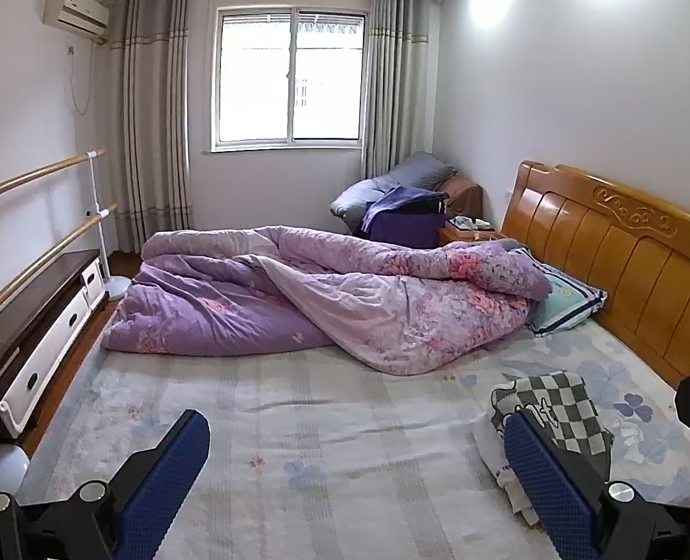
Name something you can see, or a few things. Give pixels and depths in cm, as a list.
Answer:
- purple quilt (326, 297): 122.7 cm
- bed (294, 464): 77.4 cm

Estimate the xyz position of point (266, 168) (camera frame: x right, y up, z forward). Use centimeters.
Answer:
(-70.1, 99.8, 323.6)

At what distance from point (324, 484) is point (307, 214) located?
290.0cm

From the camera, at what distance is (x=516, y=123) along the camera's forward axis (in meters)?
2.086

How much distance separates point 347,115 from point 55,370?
307.7cm

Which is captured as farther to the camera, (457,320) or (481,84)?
(481,84)

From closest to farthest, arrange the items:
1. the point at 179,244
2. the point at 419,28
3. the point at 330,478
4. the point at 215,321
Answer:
the point at 330,478, the point at 215,321, the point at 179,244, the point at 419,28

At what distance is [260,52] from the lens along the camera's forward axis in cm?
293.9

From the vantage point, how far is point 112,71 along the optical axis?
2470mm

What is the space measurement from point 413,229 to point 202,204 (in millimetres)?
1906

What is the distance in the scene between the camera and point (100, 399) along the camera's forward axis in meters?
0.869

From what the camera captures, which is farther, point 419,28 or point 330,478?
point 419,28

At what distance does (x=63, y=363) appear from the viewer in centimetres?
169.2

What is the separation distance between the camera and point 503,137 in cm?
224.9

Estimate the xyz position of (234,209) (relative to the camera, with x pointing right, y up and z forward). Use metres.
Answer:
(-0.991, 0.645, 3.285)

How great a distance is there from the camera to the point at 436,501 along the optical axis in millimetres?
687

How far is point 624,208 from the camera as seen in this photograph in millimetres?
1249

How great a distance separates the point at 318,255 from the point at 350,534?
1.172 meters
